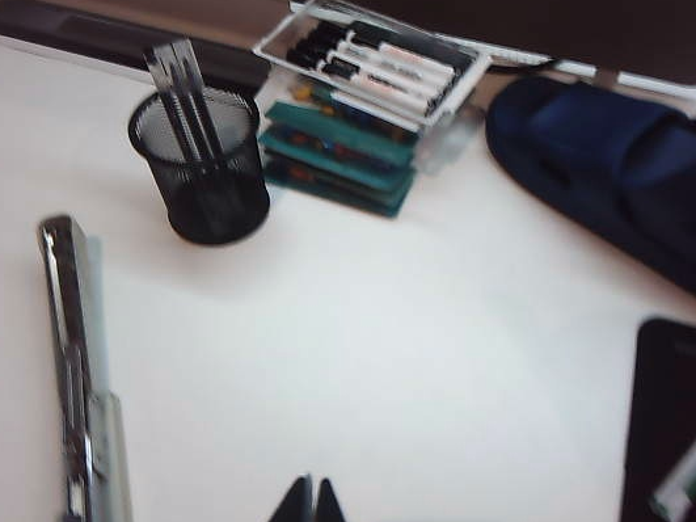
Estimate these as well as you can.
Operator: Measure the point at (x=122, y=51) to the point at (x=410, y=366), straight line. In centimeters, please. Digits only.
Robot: 44.6
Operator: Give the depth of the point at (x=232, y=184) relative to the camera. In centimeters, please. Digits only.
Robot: 43.7
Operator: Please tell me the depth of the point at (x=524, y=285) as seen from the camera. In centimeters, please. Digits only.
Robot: 45.6
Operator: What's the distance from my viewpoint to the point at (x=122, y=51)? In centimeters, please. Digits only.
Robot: 62.1
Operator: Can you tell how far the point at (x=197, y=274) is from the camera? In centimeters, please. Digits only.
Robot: 46.7
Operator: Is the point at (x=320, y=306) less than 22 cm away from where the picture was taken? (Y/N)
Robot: N
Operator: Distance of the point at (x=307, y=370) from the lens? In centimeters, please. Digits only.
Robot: 42.0
